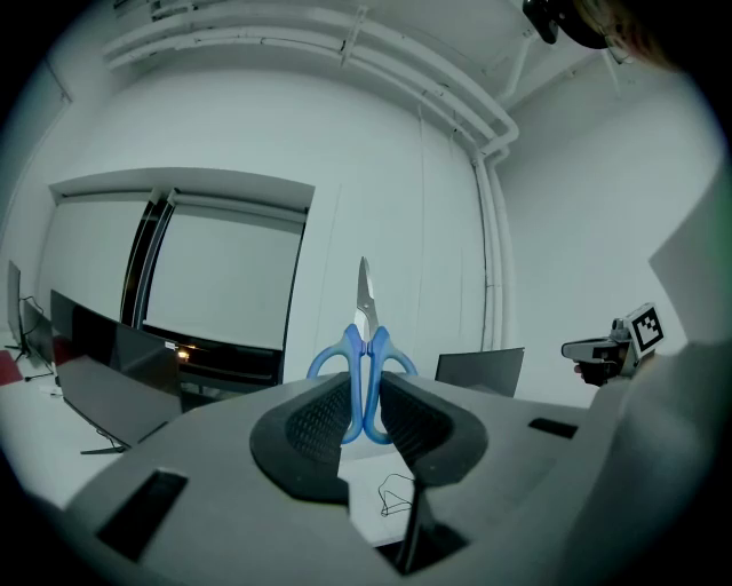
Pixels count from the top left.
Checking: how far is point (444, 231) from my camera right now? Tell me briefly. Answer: Around 898 mm.
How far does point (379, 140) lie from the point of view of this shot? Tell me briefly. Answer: About 791 mm.
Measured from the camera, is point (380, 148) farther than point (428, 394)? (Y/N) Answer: Y
